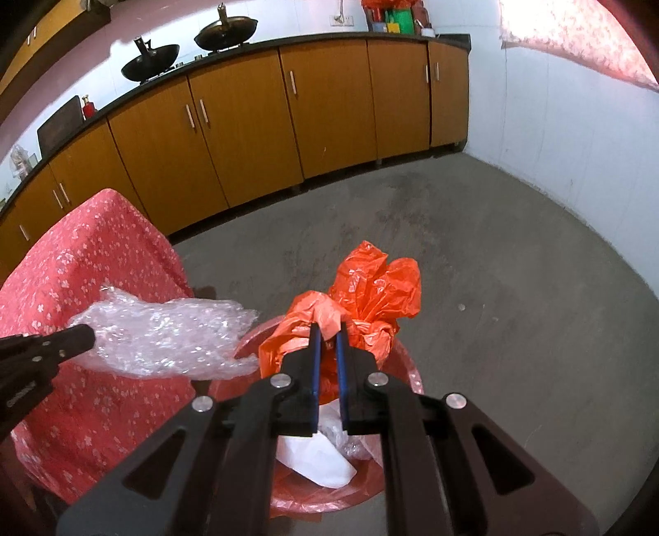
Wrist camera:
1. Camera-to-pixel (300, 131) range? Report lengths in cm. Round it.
The estimated depth of pixel (300, 131) from the camera is 100 cm.
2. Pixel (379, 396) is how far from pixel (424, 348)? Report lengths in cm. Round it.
The distance separating pixel (424, 348) and pixel (379, 396) is roughly 57 cm.
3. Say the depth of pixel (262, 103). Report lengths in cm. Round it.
Pixel (262, 103) is at a depth of 86 cm.
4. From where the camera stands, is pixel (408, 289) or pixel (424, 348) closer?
Of pixel (408, 289) and pixel (424, 348), the one in front from the camera's view is pixel (408, 289).
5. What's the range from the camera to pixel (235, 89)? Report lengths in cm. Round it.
Measured from the camera, pixel (235, 89) is 77 cm away.
